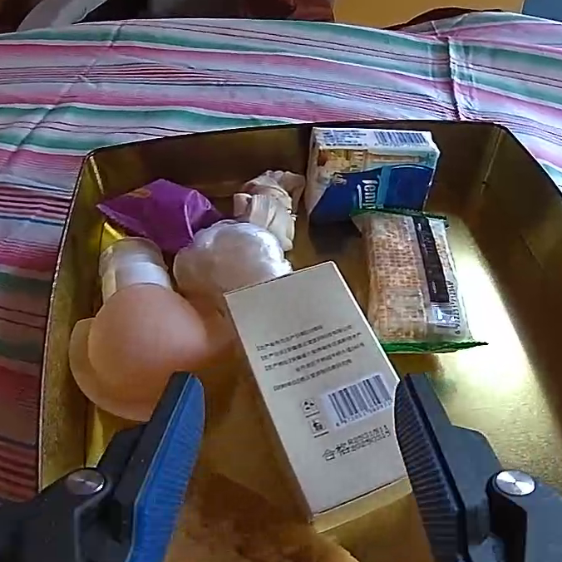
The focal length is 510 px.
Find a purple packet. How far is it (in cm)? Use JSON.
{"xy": [168, 213], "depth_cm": 26.0}
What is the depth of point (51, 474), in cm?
16.1
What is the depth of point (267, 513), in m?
0.17
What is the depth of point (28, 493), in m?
0.20
